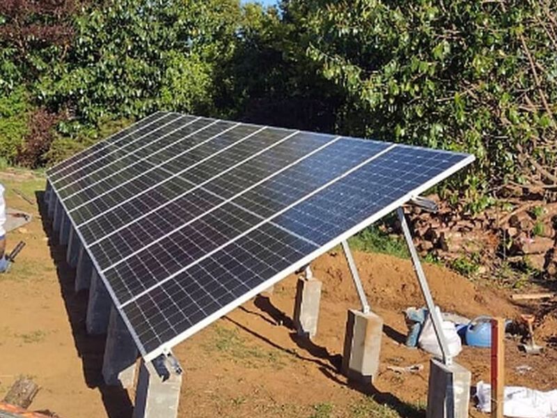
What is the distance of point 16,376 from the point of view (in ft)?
22.6

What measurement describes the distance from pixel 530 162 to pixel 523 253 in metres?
1.81

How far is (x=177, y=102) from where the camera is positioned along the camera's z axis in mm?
20250

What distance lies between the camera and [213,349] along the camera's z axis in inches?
325

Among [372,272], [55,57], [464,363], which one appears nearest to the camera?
[464,363]

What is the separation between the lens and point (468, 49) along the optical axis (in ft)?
38.2

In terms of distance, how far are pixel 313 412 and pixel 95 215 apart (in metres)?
3.87

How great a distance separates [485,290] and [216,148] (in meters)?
4.96

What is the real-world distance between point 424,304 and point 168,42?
39.8 feet

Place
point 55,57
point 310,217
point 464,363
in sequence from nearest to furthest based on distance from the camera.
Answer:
point 310,217
point 464,363
point 55,57

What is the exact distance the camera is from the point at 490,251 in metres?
13.1

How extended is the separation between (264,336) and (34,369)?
2.87m

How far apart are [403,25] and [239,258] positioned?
7.74 m

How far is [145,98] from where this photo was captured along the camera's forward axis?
19.9 m

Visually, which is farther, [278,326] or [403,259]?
[403,259]

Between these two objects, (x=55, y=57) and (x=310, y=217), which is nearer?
(x=310, y=217)

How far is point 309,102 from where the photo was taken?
2077 cm

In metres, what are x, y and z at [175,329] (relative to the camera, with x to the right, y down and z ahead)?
(-0.69, 0.81, 4.89)

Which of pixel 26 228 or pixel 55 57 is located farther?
pixel 55 57

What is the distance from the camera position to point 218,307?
5020mm

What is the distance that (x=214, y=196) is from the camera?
24.7ft

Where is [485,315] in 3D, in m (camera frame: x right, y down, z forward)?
(2.84, 1.46, 10.01)

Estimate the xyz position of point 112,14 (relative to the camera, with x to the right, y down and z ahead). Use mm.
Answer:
(-4306, -5028, 18938)
